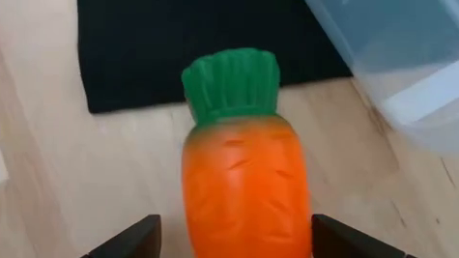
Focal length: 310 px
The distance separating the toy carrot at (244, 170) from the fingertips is 2.9 cm.
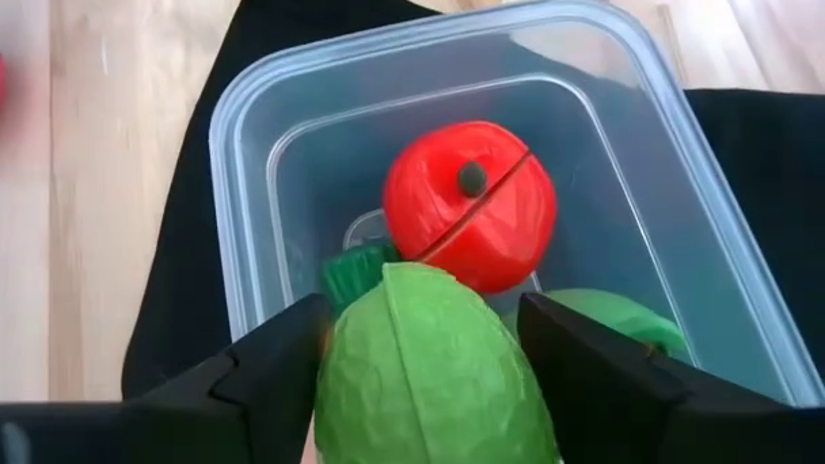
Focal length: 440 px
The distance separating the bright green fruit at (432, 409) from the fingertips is 3.9 cm.
